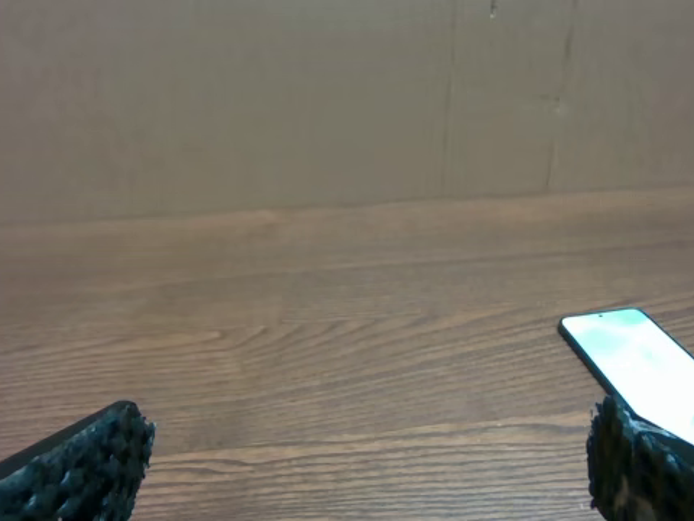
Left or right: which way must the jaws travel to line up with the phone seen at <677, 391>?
right

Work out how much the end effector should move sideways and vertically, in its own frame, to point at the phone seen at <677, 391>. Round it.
8 inches right and 6 inches down

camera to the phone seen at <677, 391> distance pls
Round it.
12 inches

